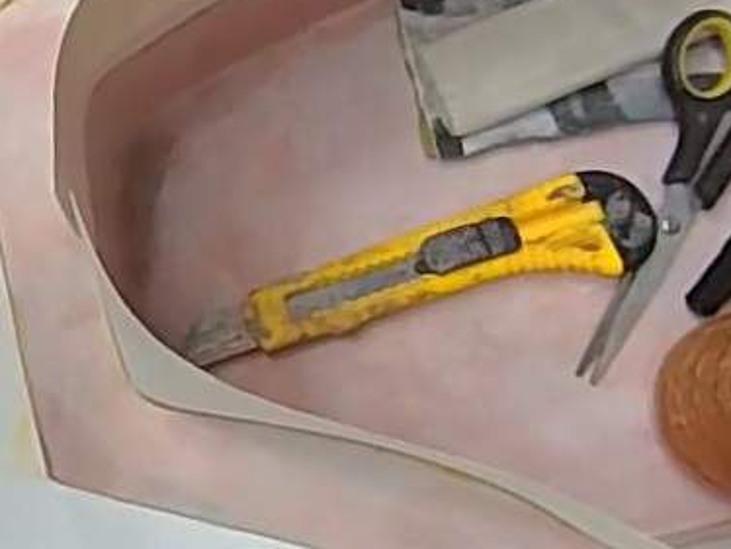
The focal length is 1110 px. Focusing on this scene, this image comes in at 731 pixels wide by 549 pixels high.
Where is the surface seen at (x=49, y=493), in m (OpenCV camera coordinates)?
(-0.085, 0.059, 0.292)

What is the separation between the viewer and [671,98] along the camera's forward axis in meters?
0.42

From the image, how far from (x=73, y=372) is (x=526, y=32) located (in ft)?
0.69

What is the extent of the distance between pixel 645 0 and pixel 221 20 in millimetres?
159

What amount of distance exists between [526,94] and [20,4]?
0.601 feet

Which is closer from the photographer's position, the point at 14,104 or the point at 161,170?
the point at 14,104

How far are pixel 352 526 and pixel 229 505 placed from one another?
0.112ft

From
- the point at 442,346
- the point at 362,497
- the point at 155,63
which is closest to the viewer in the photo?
the point at 362,497

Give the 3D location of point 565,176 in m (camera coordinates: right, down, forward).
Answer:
(0.071, -0.035, 0.410)

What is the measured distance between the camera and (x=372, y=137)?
16.16 inches

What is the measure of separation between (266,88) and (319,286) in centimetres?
7.9

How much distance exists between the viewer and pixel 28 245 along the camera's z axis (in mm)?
310

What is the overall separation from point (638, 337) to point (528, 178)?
0.07 m

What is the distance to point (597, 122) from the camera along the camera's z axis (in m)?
0.42

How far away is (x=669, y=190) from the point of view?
0.41 meters

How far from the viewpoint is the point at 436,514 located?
30.8 centimetres

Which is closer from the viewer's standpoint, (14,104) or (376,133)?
(14,104)

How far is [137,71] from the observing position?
351mm

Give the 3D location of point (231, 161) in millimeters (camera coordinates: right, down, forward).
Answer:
(-49, -41, 403)

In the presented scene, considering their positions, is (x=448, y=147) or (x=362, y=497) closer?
(x=362, y=497)

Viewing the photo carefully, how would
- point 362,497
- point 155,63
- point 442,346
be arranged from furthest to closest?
point 442,346 → point 155,63 → point 362,497

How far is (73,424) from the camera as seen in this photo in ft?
0.98

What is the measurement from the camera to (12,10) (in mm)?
319
